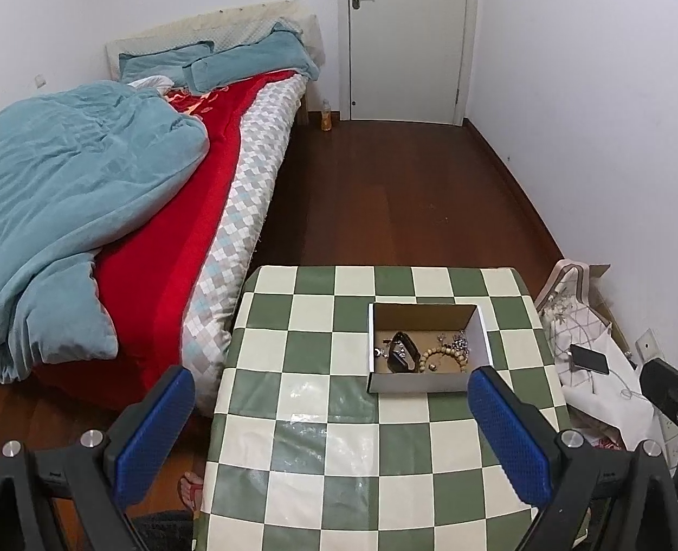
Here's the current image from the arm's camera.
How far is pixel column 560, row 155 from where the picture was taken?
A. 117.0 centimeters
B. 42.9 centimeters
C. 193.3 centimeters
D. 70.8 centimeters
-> A
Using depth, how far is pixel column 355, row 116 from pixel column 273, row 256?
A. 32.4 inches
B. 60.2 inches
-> B
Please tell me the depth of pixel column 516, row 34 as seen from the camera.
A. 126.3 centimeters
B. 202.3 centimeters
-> A
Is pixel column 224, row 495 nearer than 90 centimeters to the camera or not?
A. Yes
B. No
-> A
